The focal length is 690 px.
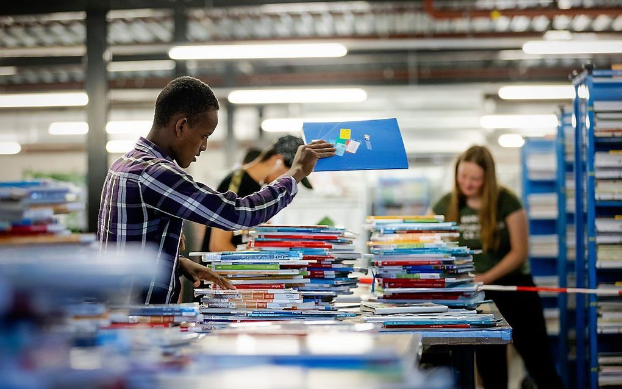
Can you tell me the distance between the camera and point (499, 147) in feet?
54.5

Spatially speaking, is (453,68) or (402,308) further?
(453,68)

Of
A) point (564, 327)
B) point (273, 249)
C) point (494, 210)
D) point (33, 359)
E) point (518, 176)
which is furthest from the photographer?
point (518, 176)

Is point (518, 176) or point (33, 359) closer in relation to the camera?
point (33, 359)

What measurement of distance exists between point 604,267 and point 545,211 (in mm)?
2448

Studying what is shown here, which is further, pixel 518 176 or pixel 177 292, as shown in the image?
pixel 518 176

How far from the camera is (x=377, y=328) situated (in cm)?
213

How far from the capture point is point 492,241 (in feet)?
14.9

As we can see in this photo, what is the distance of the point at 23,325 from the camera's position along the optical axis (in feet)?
3.83

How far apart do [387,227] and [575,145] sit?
253cm

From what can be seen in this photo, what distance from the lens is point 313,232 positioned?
121 inches

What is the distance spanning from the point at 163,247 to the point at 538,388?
304cm

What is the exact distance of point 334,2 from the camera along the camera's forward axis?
21.4 ft

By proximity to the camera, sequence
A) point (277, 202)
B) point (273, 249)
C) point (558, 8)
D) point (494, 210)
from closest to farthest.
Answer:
point (277, 202), point (273, 249), point (494, 210), point (558, 8)

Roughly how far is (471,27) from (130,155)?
980cm

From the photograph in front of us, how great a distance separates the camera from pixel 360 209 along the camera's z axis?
9.82 m

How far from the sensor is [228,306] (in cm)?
272

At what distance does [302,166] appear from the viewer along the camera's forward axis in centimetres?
269

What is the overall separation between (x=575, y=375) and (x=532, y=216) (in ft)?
5.68

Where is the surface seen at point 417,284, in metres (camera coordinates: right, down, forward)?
(0.47, 0.39, 3.00)

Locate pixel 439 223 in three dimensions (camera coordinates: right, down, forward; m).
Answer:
(0.61, 0.14, 3.26)

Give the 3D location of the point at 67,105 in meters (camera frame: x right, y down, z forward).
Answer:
(-3.33, -1.22, 9.40)

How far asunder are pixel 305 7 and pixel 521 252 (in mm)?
5607
